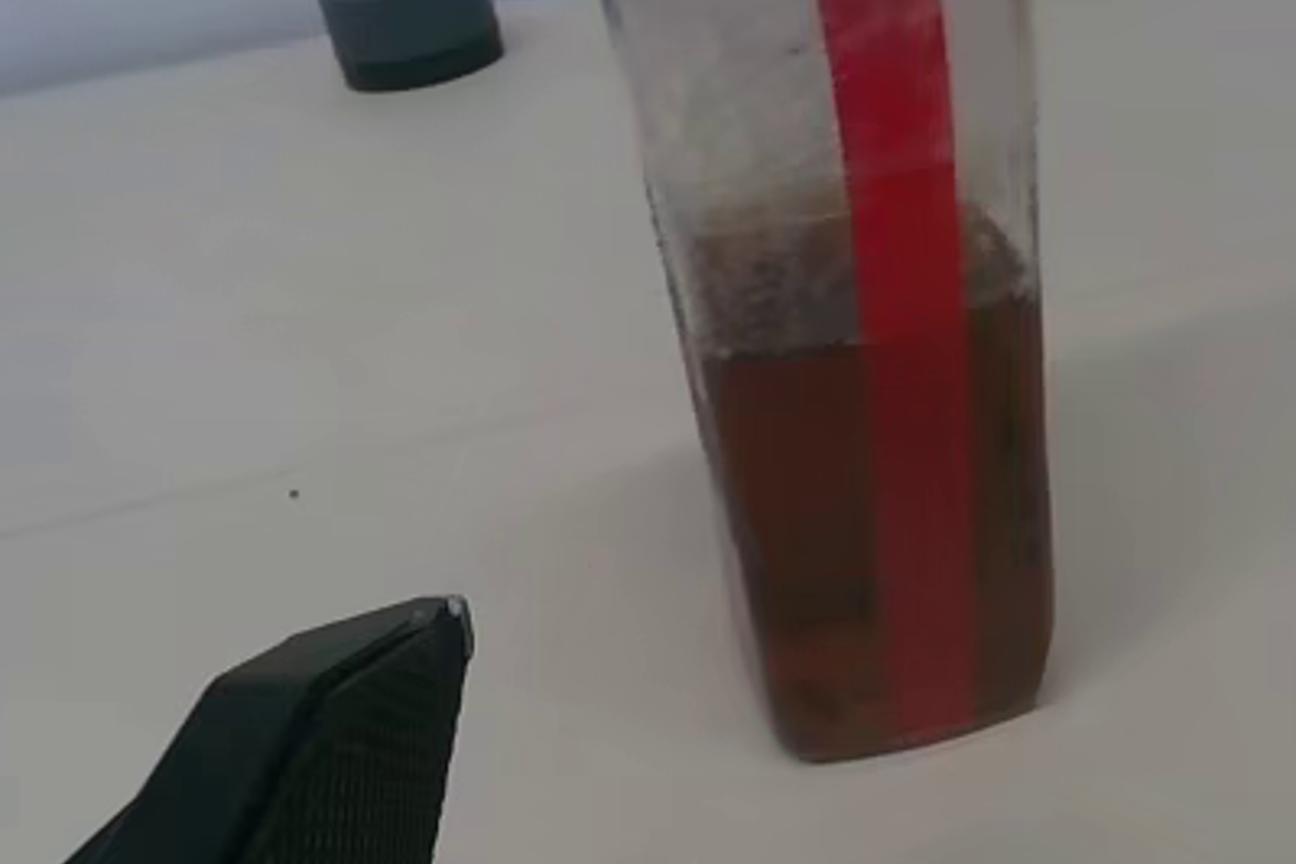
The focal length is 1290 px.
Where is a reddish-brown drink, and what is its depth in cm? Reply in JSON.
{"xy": [855, 495], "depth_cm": 16.8}
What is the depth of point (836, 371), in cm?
15.9
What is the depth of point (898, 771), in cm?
18.5
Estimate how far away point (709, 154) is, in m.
0.146
